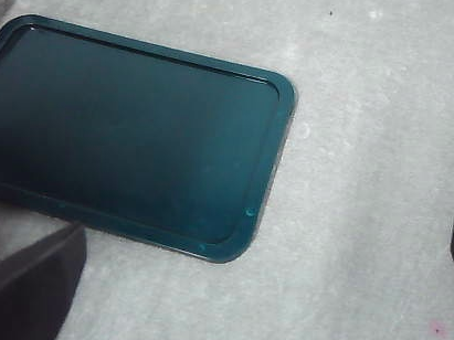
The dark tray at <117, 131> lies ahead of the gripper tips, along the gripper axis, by 264 millimeters.
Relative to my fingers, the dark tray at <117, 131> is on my left.
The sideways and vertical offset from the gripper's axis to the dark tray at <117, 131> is 121 millimeters to the left and 83 millimeters down.
